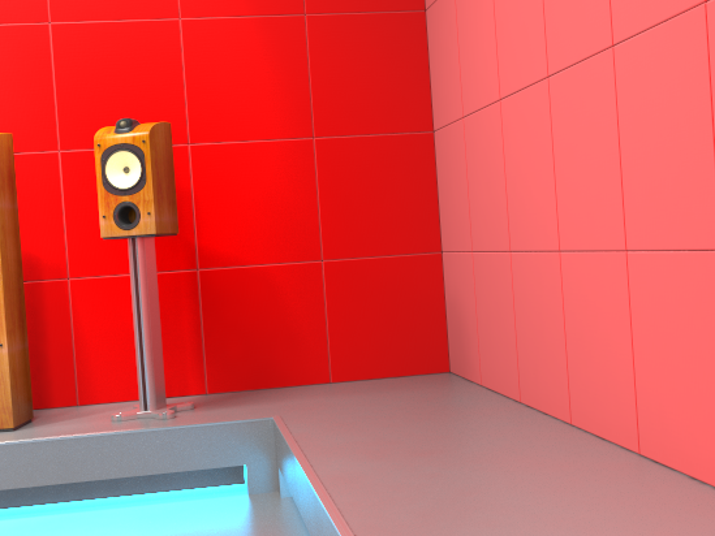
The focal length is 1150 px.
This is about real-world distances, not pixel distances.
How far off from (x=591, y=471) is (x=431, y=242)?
86.2 inches

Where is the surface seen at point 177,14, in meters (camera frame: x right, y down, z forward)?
(-0.71, -1.00, 4.60)

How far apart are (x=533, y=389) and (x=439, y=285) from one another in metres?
1.19

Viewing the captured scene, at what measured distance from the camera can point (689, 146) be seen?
2.41 meters

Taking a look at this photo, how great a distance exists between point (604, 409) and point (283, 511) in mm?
1114

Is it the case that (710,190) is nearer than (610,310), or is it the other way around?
(710,190)

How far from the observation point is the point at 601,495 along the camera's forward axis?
243 cm

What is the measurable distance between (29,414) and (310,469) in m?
1.63

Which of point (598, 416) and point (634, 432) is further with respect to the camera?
point (598, 416)

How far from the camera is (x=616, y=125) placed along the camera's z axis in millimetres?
2797

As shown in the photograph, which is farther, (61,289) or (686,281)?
(61,289)

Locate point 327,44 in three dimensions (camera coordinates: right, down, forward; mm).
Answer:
(-121, -906, 4685)

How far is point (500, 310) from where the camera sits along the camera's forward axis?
395cm

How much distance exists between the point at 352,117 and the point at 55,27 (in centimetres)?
121

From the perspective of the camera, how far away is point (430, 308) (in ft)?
15.6

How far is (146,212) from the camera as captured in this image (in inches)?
158

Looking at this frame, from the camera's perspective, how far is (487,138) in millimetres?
3954

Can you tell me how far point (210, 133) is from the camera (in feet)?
15.2

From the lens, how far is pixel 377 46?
4718mm

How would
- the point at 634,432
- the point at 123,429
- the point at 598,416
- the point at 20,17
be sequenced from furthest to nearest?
the point at 20,17 → the point at 123,429 → the point at 598,416 → the point at 634,432

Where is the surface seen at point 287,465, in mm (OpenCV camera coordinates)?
(-207, 584, 3429)

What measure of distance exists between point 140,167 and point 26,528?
1257 millimetres

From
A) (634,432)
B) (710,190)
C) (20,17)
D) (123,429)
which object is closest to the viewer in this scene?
(710,190)
